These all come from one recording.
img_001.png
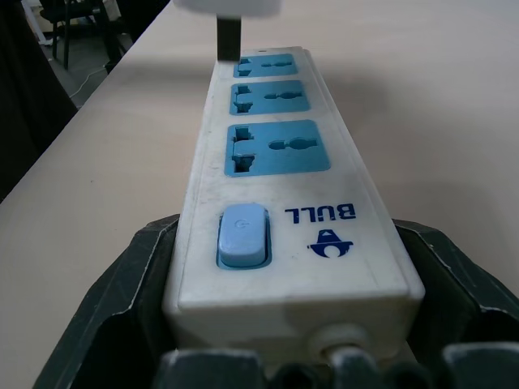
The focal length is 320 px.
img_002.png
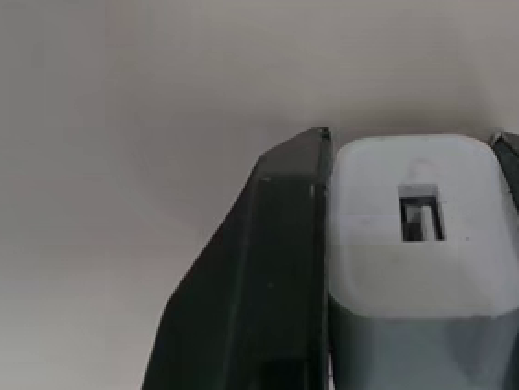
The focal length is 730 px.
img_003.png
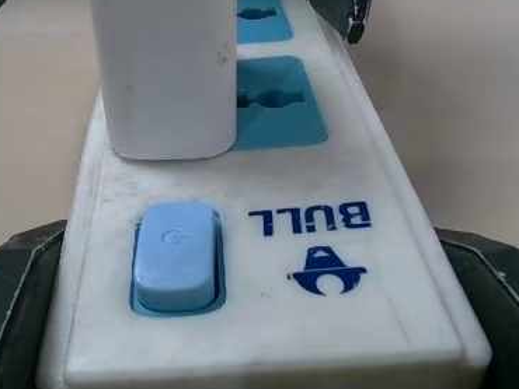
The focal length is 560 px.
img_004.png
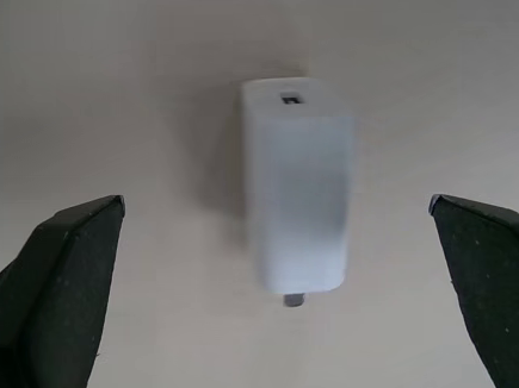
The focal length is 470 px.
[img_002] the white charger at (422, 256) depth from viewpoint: 3 inches.
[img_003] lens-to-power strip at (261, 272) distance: 3 inches.
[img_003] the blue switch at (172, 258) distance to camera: 3 inches.
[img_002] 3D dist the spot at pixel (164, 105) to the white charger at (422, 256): 2 inches.
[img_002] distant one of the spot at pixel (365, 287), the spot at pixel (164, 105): The spot at pixel (164, 105).
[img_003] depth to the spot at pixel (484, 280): 3 inches.
